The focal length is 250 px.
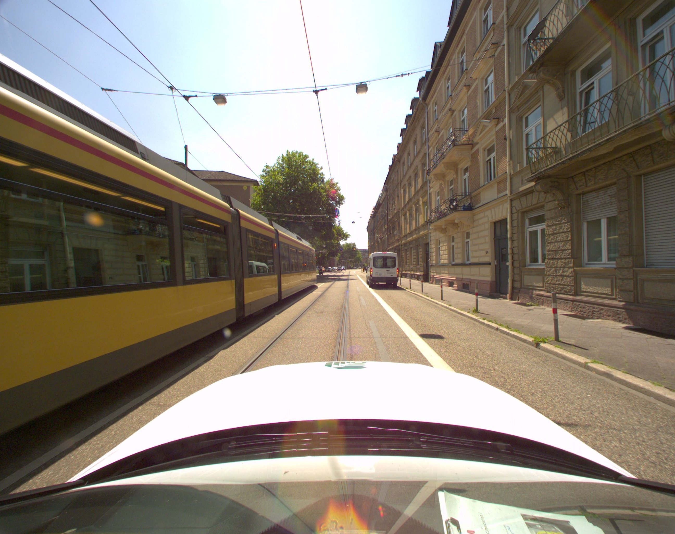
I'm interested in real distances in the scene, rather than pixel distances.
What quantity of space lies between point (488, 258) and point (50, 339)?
1340 centimetres

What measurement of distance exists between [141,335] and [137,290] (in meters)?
0.56

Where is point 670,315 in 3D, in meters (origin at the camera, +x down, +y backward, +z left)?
(1.00, -5.09, -6.61)

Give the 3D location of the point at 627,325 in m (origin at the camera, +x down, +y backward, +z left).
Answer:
(1.34, -5.73, -6.46)

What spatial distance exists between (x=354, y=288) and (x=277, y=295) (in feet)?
30.9

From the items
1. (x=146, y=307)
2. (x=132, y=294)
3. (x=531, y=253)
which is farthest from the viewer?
(x=531, y=253)

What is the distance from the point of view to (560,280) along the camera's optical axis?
7.81m

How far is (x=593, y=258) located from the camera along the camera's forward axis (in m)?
7.35

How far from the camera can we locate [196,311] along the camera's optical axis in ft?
14.3

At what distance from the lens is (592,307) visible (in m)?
6.70

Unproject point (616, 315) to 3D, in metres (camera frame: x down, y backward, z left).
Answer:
(1.17, -6.09, -6.62)

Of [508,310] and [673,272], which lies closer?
[673,272]

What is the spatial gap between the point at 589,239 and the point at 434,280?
11870 millimetres

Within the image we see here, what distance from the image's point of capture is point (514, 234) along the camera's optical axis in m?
9.87

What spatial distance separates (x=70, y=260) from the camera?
4.18 metres

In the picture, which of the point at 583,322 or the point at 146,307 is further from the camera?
the point at 583,322

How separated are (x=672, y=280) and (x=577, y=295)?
2.19 m

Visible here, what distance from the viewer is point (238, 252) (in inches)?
240

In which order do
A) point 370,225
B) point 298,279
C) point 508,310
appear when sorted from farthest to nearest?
point 370,225
point 298,279
point 508,310

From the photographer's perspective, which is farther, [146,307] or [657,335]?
[657,335]

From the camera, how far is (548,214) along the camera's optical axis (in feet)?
26.7

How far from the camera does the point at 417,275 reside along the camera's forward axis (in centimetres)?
2445

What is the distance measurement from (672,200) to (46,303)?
1005 cm
